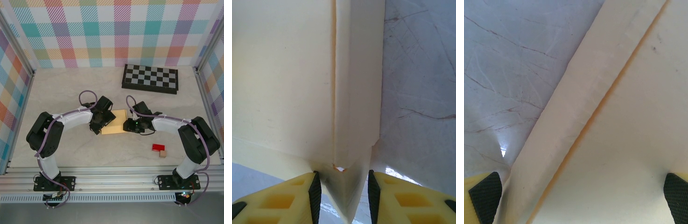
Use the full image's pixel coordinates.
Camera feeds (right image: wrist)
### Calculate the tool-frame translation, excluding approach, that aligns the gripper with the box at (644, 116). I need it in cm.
Right 3.2 centimeters / up 2.9 centimeters.

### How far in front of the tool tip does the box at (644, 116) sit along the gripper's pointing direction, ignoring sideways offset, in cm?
About 1.6 centimeters.

